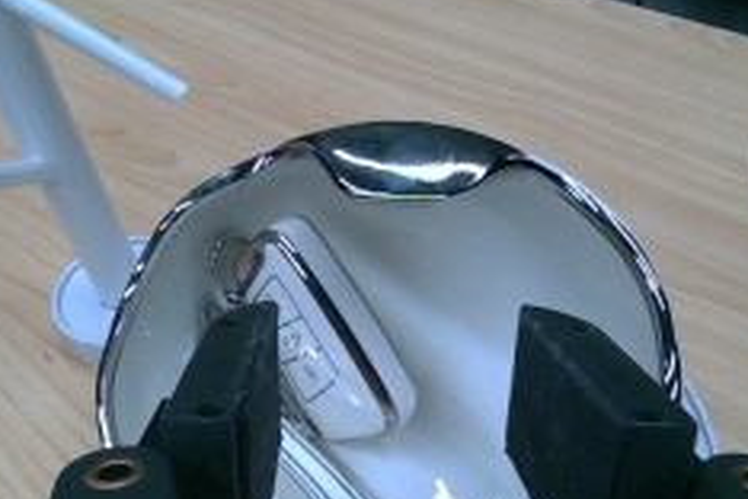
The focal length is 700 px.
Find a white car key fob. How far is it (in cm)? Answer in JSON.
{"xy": [350, 391], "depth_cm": 19.5}
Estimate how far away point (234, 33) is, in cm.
41.1
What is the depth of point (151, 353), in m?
0.179
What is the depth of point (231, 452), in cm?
7.6
